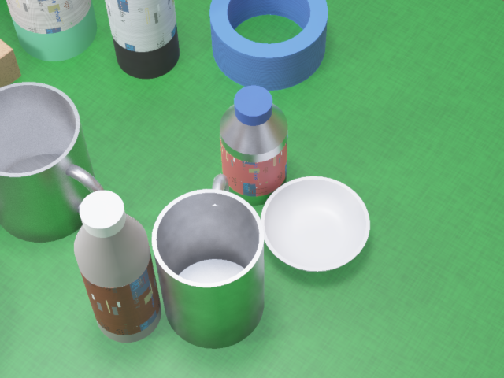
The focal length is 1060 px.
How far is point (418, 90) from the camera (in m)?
0.98
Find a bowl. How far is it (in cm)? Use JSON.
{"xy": [315, 224], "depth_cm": 90.0}
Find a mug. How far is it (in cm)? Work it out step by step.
Pixel: (33, 146)
Endpoints: (52, 87), (52, 240)
Size in the image = 240 - 87 = 153 px
Actual size ≈ 13.2 cm
Distance from the camera = focal length · actual size / size in the image = 1060 · 13.2 / 153 = 91.5 cm
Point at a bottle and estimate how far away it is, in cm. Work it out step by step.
Pixel: (116, 268)
Endpoints: (81, 274), (151, 258)
Size in the image = √((151 - 81)² + (274 - 258)²) = 72 px
Actual size ≈ 5.1 cm
Distance from the camera = focal length · actual size / size in the image = 1060 · 5.1 / 72 = 75.1 cm
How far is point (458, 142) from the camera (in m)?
0.95
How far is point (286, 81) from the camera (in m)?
0.97
